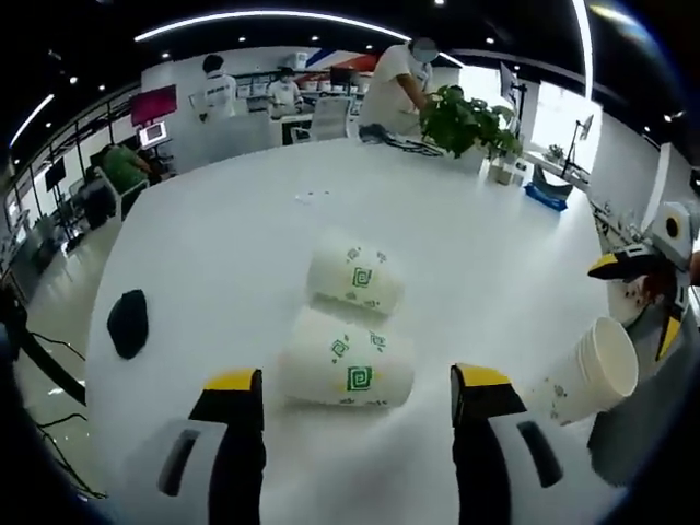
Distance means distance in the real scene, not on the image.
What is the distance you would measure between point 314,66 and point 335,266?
20.016ft

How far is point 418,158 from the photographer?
79.7 cm

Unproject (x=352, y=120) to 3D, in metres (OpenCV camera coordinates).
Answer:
(-0.030, -1.976, 2.794)

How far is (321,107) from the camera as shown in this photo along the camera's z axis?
1.927 m

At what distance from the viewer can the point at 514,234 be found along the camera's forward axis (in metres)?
0.390

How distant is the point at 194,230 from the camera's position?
0.354m

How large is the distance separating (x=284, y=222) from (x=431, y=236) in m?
0.244

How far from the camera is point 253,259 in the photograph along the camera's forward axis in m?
0.298

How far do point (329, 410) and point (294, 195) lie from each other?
1.372 feet

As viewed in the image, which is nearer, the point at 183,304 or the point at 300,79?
the point at 183,304

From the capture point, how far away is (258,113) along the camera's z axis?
0.789 metres

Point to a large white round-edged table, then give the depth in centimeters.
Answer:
[219,252], 30.7 centimeters

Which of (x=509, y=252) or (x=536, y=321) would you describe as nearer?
(x=536, y=321)

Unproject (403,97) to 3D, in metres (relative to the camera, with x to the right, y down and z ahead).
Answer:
(0.287, -0.981, 1.102)

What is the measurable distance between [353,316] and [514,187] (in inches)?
31.17

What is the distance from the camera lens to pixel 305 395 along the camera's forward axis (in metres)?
0.132

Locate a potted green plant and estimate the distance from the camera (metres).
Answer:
(468, 126), 0.578 metres

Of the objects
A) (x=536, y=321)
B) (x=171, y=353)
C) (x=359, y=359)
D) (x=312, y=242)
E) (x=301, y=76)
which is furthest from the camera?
(x=301, y=76)

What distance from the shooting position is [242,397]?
7.4 cm
